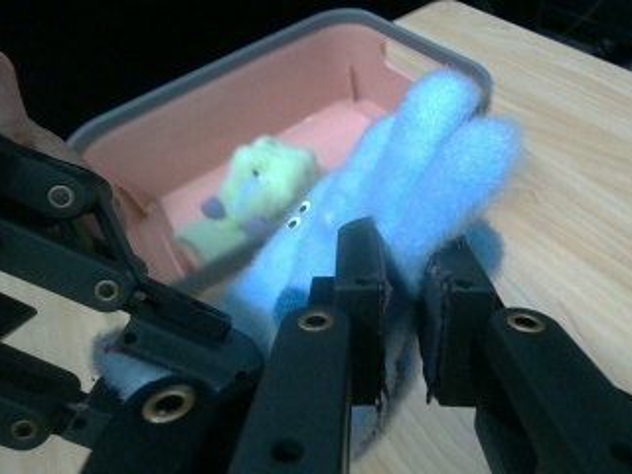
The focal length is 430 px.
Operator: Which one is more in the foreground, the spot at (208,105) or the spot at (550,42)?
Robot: spot at (208,105)
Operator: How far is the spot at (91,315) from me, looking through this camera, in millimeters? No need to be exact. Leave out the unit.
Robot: 334
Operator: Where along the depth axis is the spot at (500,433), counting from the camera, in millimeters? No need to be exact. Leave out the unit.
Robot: 64
